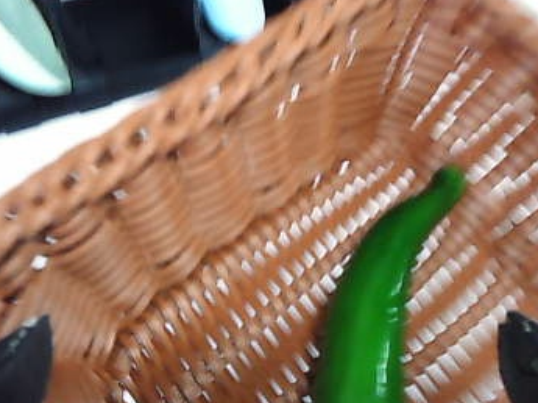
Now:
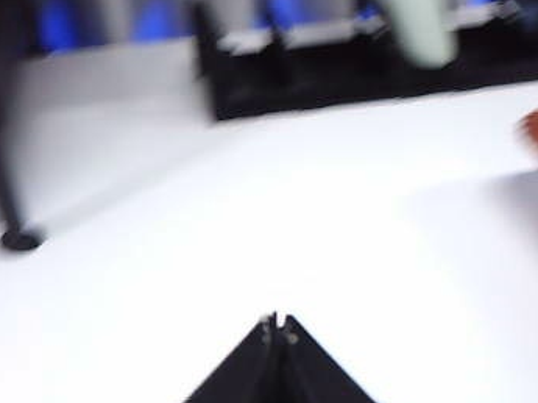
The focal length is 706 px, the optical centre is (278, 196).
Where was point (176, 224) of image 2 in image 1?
out of view
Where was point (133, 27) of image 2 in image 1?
out of view
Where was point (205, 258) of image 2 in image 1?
out of view
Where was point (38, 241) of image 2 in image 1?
out of view
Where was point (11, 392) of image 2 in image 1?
out of view
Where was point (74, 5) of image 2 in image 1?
out of view
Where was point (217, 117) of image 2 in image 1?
out of view
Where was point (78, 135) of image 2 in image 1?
out of view
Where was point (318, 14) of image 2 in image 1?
out of view
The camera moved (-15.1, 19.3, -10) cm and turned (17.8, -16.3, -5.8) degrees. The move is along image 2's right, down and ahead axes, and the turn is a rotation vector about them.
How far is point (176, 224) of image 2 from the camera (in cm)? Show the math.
Same point in image 1: out of view, so can't triangulate
Estimated depth ≈ 46.4 cm
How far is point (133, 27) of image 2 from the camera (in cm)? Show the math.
Same point in image 1: out of view, so can't triangulate
Estimated depth ≈ 78.2 cm
